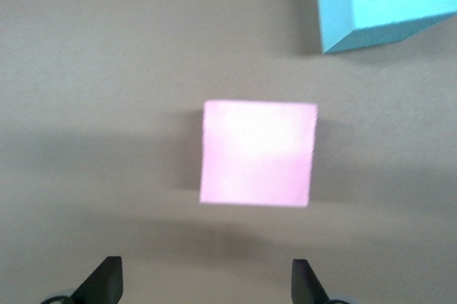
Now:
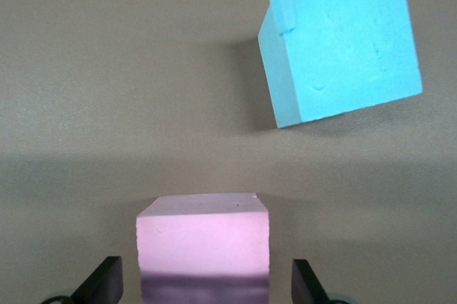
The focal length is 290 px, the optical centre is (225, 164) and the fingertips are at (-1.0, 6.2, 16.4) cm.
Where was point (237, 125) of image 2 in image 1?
[287, 47]
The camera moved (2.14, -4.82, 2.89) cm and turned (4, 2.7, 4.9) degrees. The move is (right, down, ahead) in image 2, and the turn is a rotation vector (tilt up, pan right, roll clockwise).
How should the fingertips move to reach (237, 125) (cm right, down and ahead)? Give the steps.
Match in image 1: (287, 47)
Lens distortion: small
Corrected for the turn = (287, 47) rotated by (-4, -2.7, -4.9) degrees = (262, 67)
Shift in y = 67 − 125 = -58 px
Pixels from centre = 67 − 164 = -97 px
Depth = (focal length × move down − pixels from centre × move ahead) ÷ shift = (290 × (-4.82) − (-97) × 2.89) ÷ (-58) = (-1397.8 − (-280.33)) ÷ (-58) = -1117.47 ÷ (-58) = 19.3 cm
Right of the camera = (x − centre x) × depth ÷ focal length = (237 − 225) × 19.3 ÷ 290 = 0.8 cm
Down from the camera = (y − centre y) × depth ÷ focal length = (125 − 164) × 19.3 ÷ 290 = -2.6 cm
Offset = (right, down, depth) − fingertips = (0.8, -2.6, 19.3) − (-1.0, 6.2, 16.4) = (1.8, -8.8, 2.9) cm
Would closing now pinch that exact spot? no
